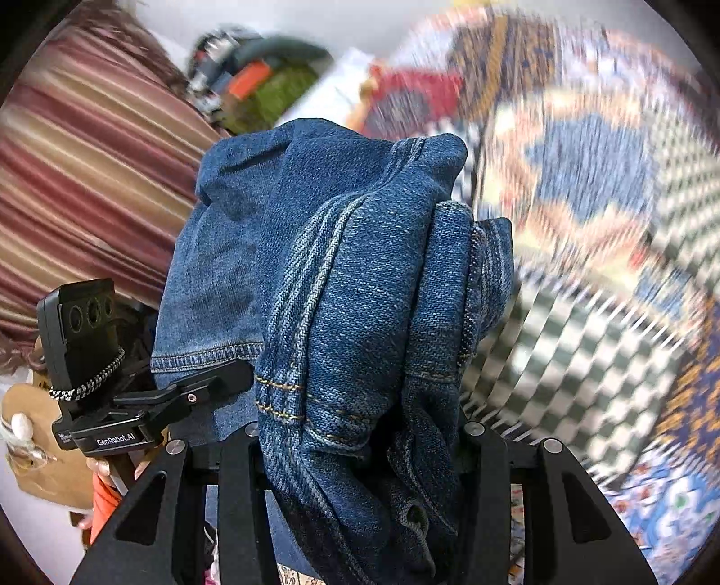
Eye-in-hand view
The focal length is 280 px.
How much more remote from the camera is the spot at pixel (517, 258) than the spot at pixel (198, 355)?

around 40 millimetres

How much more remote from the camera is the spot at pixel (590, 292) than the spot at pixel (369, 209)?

around 70 millimetres

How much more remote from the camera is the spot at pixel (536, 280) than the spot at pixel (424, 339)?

around 103 millimetres

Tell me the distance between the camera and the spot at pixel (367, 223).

around 67 millimetres

